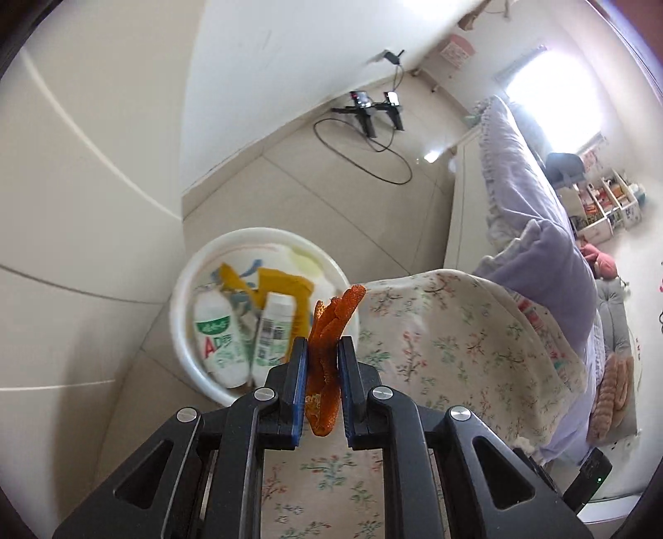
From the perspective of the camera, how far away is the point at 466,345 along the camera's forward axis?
337 mm

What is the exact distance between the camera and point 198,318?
0.240 meters

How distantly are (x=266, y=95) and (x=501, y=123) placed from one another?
3.724 ft

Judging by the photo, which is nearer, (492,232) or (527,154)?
(492,232)

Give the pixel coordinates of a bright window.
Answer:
(555,95)

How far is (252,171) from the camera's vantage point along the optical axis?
2.156 feet

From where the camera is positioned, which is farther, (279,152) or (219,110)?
(279,152)

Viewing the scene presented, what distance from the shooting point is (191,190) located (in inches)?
18.68

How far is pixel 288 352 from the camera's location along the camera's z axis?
0.858 ft

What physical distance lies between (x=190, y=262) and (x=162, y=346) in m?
0.319

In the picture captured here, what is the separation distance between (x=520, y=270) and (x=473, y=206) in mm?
646

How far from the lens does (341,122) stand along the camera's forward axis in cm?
93.3

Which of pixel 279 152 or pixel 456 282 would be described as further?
pixel 279 152

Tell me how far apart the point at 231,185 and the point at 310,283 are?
468mm

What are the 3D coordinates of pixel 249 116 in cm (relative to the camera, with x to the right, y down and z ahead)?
(-16.7, -35.9, 46.4)

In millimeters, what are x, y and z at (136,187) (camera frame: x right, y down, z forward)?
(-165, -80, 167)

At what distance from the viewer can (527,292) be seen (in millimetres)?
305

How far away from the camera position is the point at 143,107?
0.365 feet
